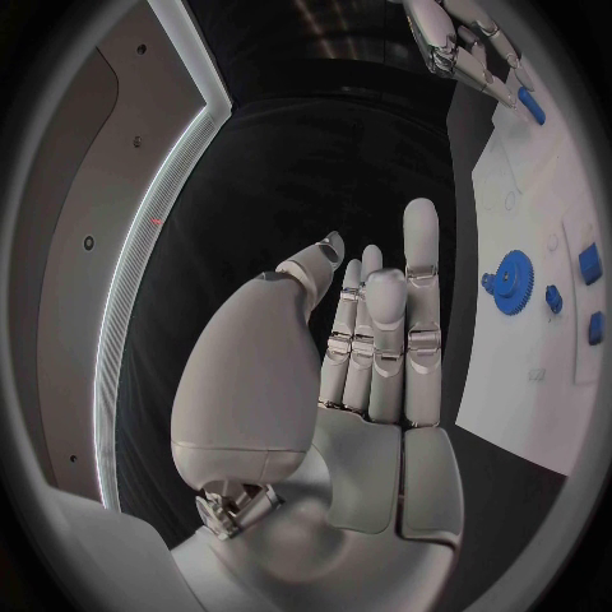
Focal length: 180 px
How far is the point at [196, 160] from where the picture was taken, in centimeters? Estimated at 87.9 cm.
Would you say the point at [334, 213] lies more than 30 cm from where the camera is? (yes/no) yes
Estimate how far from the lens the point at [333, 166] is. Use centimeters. It's about 57.5 cm away.
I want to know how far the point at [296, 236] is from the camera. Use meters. Approximately 0.554 m.
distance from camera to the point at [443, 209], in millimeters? About 517 mm.
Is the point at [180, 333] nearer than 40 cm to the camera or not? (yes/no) no
